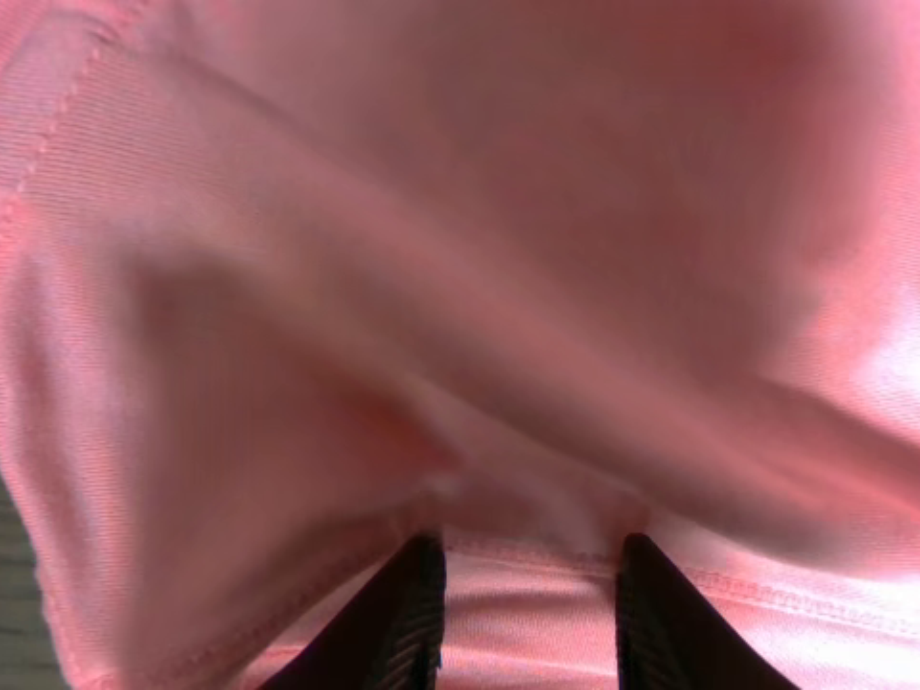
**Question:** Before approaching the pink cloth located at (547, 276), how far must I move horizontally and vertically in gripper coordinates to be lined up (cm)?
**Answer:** right 0.5, up 4.1

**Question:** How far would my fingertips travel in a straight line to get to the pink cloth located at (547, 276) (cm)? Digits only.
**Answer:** 4.4

